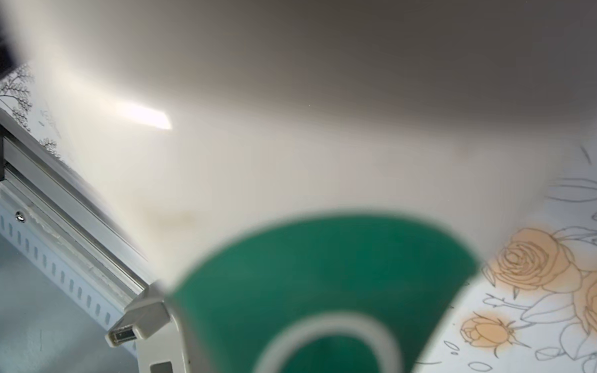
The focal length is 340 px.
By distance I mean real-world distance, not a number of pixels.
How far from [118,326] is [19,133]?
157 mm

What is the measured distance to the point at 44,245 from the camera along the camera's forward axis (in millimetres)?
292

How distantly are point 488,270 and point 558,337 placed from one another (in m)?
0.038

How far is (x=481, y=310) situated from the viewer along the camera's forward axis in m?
0.150

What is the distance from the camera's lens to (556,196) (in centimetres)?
12.3

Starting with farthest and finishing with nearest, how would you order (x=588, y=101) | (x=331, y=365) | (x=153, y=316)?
(x=153, y=316), (x=588, y=101), (x=331, y=365)

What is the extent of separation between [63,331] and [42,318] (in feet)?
0.106

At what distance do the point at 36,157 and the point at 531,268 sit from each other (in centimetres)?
32.0

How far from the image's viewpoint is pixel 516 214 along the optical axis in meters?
0.129

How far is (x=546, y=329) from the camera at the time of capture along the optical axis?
14.1 centimetres

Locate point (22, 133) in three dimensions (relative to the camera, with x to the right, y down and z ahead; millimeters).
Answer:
(-204, -36, 247)

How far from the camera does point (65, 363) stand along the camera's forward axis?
0.369 metres

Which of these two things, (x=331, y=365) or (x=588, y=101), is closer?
(x=331, y=365)

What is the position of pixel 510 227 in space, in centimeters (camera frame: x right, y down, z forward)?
(8.3, 1.5, 13.2)

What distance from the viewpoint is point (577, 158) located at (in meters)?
0.117

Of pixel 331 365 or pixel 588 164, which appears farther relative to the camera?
pixel 588 164

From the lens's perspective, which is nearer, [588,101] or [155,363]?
[588,101]

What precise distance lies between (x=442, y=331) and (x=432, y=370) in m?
0.026

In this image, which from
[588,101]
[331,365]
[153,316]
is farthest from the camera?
[153,316]

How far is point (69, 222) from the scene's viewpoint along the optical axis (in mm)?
264

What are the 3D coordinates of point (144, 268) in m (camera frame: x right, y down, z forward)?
(-0.113, 0.057, 0.245)

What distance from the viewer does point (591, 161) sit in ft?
0.379
